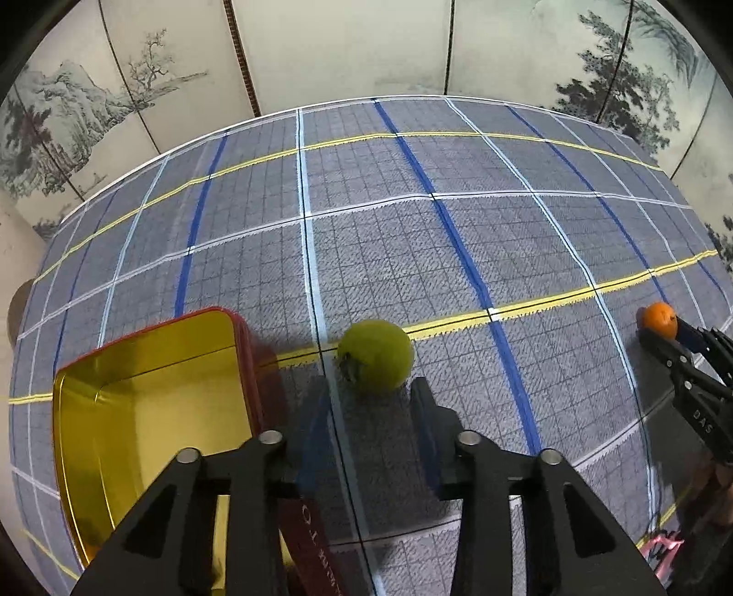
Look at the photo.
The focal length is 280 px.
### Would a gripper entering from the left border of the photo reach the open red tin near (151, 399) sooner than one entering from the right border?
yes

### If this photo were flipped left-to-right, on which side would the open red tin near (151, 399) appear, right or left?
right

